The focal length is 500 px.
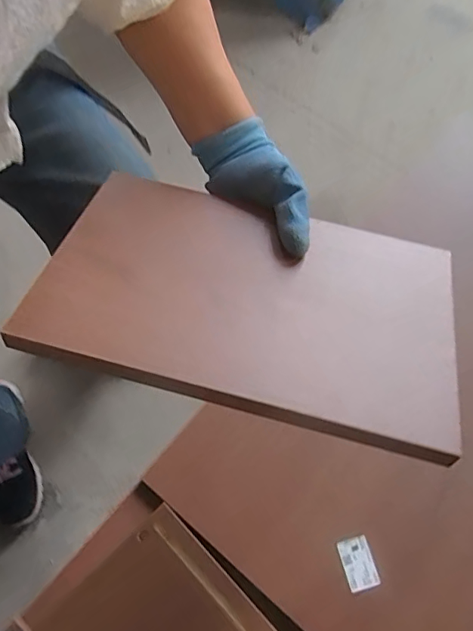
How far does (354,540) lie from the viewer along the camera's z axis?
0.678m

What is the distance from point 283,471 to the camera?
69.7 cm

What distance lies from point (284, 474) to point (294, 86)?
1.117m

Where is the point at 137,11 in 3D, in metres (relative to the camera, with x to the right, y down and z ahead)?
(-0.074, -0.229, 0.378)

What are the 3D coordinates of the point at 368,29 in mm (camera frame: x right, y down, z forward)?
(387, -841, 1476)

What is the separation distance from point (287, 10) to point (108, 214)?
132.4 centimetres

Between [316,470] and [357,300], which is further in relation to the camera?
[316,470]

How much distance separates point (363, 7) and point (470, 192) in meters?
0.695

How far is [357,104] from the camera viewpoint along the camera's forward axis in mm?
1399

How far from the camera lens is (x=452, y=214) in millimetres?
1262

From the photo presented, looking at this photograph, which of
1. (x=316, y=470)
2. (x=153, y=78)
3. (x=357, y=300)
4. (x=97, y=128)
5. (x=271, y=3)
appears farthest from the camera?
(x=271, y=3)

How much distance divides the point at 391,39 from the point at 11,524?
5.094 feet

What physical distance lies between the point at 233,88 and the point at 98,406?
2.481 feet

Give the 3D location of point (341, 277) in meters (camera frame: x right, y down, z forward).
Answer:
(0.083, -0.030, 0.396)

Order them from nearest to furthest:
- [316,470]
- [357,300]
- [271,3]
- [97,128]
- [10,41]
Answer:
[10,41], [357,300], [97,128], [316,470], [271,3]

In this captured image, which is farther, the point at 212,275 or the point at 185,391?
the point at 212,275

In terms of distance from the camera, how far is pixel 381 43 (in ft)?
4.762

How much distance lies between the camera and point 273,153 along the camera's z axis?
42.1cm

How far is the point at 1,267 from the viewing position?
1.167 metres

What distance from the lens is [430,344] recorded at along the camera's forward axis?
355 millimetres

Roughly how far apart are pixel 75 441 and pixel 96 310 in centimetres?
71.3

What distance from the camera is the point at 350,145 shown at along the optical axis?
53.49 inches

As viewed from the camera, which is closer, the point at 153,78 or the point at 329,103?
the point at 153,78
